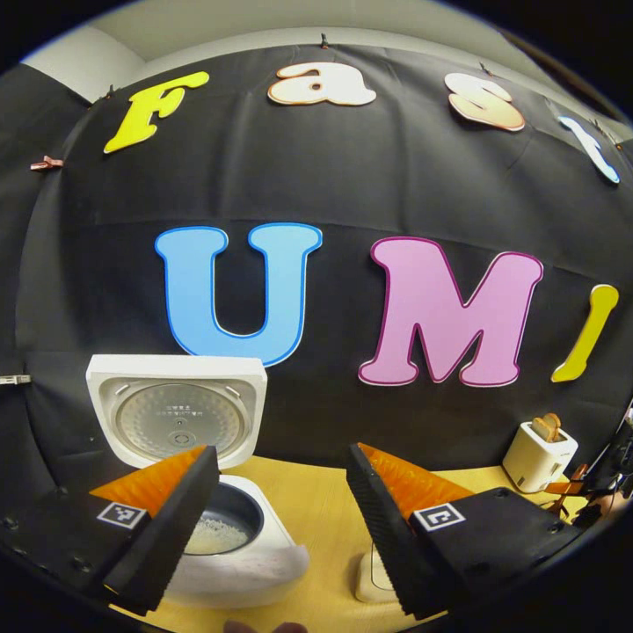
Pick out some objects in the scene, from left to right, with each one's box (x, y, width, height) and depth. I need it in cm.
1. blue letter U: [156, 222, 166, 145]; 52.1 cm
2. pink letter M: [358, 236, 184, 151]; 45.0 cm

